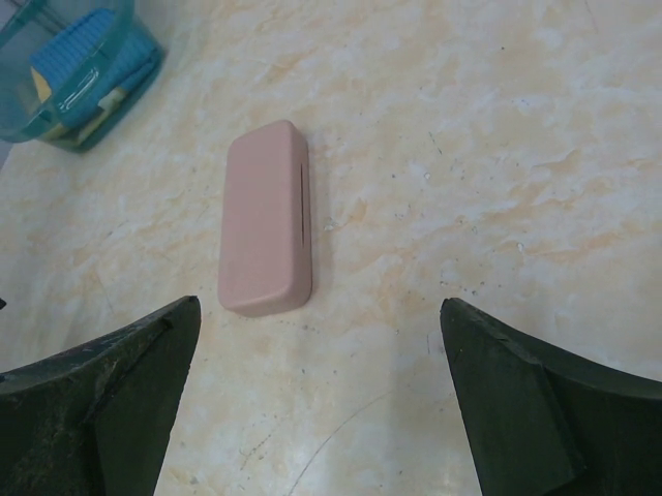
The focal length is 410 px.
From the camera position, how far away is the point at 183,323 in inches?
5.28

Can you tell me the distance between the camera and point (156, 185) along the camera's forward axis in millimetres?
447

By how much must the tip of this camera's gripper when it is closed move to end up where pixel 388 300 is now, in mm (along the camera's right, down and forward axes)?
(42, 13, 125)

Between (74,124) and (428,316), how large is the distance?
1.598 feet

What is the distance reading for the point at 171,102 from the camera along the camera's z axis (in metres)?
0.498

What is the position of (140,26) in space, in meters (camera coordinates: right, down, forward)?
(-0.241, -0.284, 0.506)

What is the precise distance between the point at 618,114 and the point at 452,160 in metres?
0.102

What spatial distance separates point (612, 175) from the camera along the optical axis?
23.8 centimetres

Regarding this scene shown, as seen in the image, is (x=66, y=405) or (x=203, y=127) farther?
(x=203, y=127)

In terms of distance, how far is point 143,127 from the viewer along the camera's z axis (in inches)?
19.98

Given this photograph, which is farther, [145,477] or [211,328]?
[211,328]

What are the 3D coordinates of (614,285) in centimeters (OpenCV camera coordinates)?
(15.4, 1.9, 21.7)

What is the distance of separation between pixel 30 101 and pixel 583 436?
77.6 cm

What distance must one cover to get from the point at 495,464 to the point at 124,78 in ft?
1.888

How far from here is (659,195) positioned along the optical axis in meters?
0.223

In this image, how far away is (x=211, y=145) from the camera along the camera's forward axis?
1.405ft

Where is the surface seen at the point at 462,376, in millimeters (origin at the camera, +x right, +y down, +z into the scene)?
(42, 40, 128)

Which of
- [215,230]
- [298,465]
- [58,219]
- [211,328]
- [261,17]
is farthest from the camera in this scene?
[58,219]

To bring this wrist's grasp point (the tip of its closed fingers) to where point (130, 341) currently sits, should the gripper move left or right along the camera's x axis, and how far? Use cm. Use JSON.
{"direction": "left", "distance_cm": 4.6}

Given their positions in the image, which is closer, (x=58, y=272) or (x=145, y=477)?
(x=145, y=477)

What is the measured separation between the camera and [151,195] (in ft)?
1.456

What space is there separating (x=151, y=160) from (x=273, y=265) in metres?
0.271

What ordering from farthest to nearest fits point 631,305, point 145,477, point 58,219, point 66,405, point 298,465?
1. point 58,219
2. point 298,465
3. point 631,305
4. point 145,477
5. point 66,405

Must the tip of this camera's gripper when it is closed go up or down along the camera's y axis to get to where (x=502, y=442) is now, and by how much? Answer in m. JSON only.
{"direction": "down", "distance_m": 0.028}

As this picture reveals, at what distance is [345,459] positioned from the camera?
249mm

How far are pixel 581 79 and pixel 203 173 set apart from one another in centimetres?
33.6

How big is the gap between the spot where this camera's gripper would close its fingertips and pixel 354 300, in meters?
0.139
